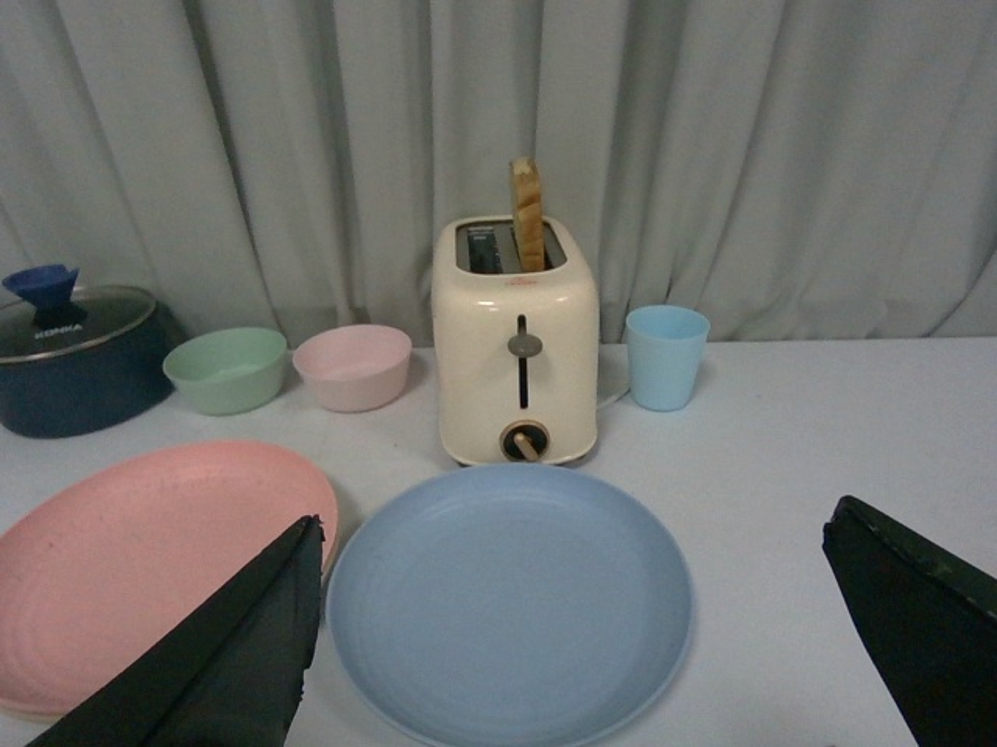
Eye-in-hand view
Q: Is the target, the pink plate at pixel (142,551), left or right of where the fingers are?
A: left
Q: Give the fingertip-relative position of the blue plate at pixel (510,609), gripper frame. (in centimetres) Number only. Positive means right and up and forward.
A: (-0.2, -26.0, 19.8)
Q: By how much should the gripper move forward to bring its tips level with the pink plate at pixel (142,551) (centimetres)? Number only.
A: 24.8
Q: vertical gripper-frame offset to the pink plate at pixel (142,551) (centimetres)? Number only. Positive means up.
A: -26.2
